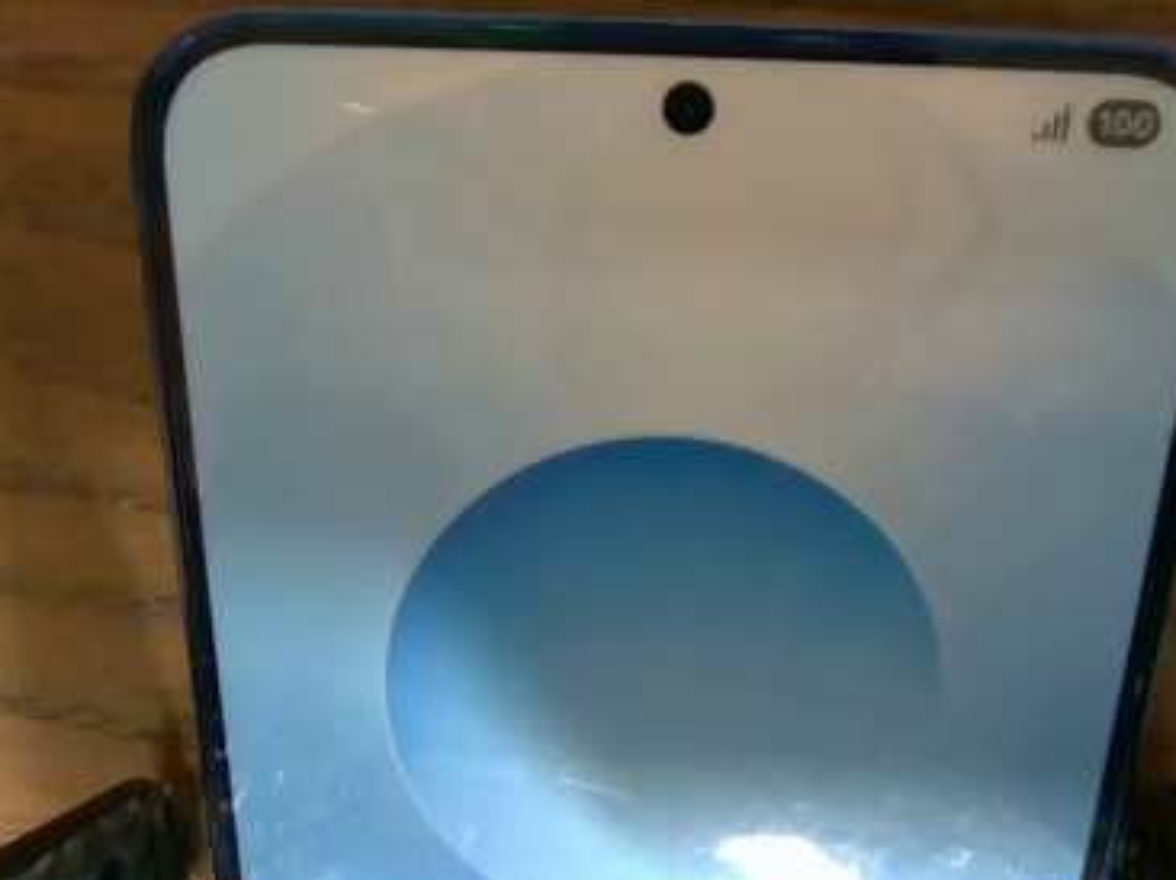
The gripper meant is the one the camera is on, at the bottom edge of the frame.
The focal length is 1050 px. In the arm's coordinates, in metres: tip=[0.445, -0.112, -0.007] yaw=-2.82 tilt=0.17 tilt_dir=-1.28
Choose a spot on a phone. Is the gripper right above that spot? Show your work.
Phone: at (689, 325)
Spot straight below the gripper: (640, 846)
Gap right in the picture ≈ 0.003 m
Gap up in the picture ≈ 0.049 m
Picture right, in the arm's axes = (cos(yaw), sin(yaw)) = (cos(-2.82), sin(-2.82)) = (-0.949, -0.316)
Picture up, in the arm's axes = (-sin(yaw), cos(yaw)) = (0.316, -0.949)
Move = gap right × picture right + gap up × picture up = 0.003 × (-0.949, -0.316) + 0.049 × (0.316, -0.949) = (0.013, -0.047) m
New position = tip + move = (0.445, -0.112) + (0.013, -0.047) = (0.458, -0.159) m
Length of the move = √(0.013² + (-0.047)²) = 0.049 m
Lined up (within 0.02 m)? 0.049 ≥ 0.02, so no
